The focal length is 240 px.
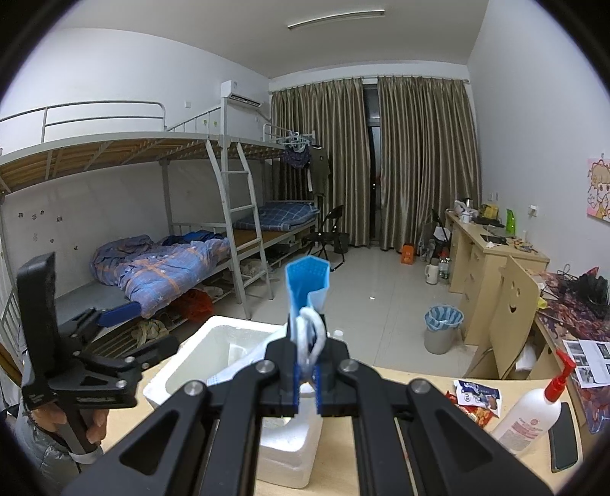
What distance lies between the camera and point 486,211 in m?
1.909

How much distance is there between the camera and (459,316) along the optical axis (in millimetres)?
1242

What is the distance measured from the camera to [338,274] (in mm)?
2641

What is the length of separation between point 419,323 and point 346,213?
7.217 ft

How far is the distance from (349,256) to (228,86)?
2.920 metres

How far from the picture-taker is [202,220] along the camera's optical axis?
8.717 ft

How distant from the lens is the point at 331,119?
3.079m

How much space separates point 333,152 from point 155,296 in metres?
3.068

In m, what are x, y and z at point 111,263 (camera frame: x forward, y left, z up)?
(1.376, 1.526, -0.023)

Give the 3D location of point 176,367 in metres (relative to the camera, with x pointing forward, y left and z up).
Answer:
(0.219, 0.148, -0.123)

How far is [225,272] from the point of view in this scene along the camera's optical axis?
2.370 m

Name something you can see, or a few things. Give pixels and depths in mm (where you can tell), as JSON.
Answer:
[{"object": "dark phone", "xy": [564, 439]}, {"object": "blue face mask", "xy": [307, 286], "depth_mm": 104}]

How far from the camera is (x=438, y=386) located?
333 mm

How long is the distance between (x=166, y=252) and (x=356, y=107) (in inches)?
123.35

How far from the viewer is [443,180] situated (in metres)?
2.682

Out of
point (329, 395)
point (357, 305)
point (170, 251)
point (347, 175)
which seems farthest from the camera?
point (347, 175)

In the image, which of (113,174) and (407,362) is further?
(113,174)

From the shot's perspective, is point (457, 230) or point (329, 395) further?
point (457, 230)
